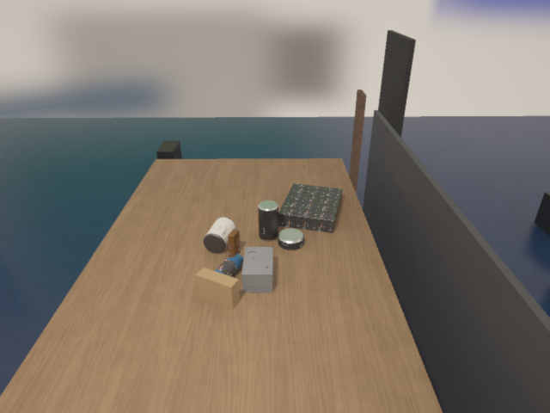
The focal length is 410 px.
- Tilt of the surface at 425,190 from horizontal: 90°
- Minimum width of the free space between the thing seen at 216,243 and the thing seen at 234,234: 1.7cm
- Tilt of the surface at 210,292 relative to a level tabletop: 90°
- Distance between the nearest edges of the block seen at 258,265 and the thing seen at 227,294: 3.4cm
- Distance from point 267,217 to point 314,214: 19.0cm
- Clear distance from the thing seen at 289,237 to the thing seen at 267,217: 1.0cm
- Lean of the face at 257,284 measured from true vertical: 0°
